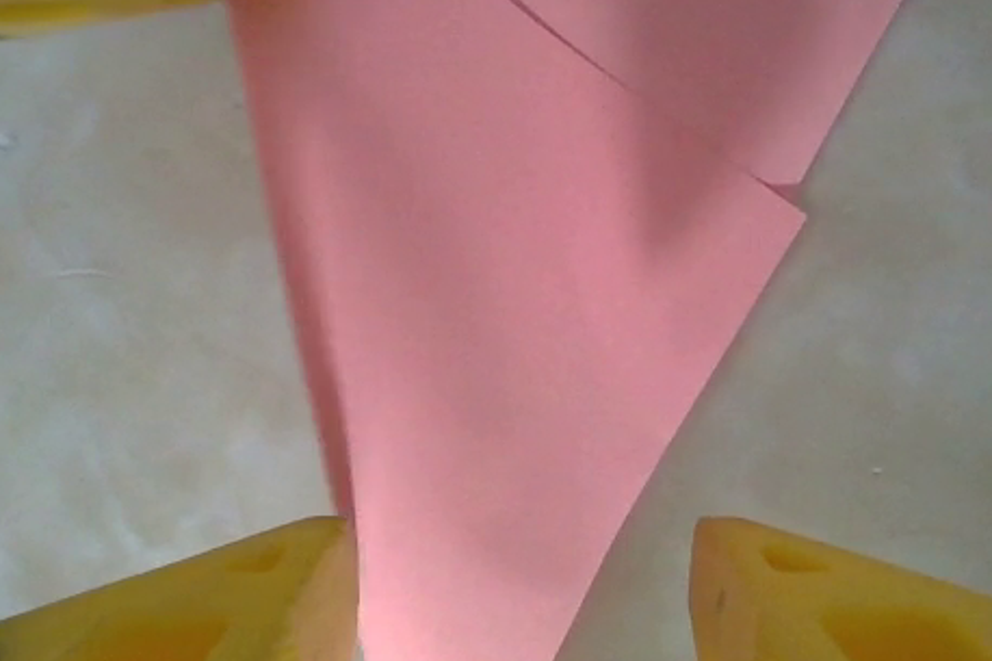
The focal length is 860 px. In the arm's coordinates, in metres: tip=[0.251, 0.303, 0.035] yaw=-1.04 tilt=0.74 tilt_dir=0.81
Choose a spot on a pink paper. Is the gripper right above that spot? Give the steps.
Pink paper: pixel (527, 267)
Spot straight below the gripper: (571, 540)
Gap right in the image: about -0.006 m
Gap up in the image: about 0.039 m
Image right, in the arm's axes = (cos(yaw), sin(yaw)) = (cos(-1.04), sin(-1.04)) = (0.506, -0.862)
Image up, in the arm's axes = (-sin(yaw), cos(yaw)) = (0.862, 0.506)
Move = gap right * image right + gap up * image up = -0.006 * (0.506, -0.862) + 0.039 * (0.862, 0.506) = (0.031, 0.025) m
New position = tip + move = (0.251, 0.303) + (0.031, 0.025) = (0.282, 0.328) m
Length of the move = sqrt(0.031^2 + 0.025^2) = 0.040 m
Lined up (within 0.02 m)? 0.040 >= 0.02, so no
